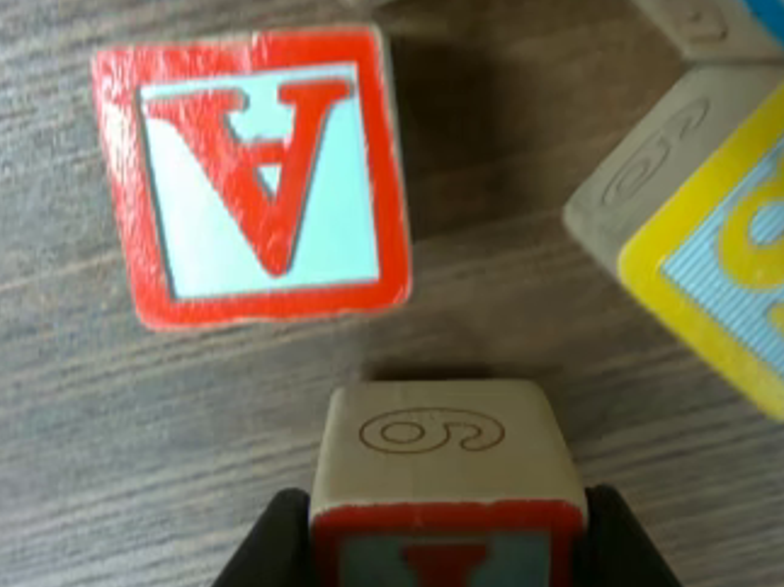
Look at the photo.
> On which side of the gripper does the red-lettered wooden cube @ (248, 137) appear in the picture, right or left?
left
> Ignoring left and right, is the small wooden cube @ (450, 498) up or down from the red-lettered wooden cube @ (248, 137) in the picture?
down
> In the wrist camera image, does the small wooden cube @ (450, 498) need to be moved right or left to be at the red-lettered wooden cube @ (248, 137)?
left
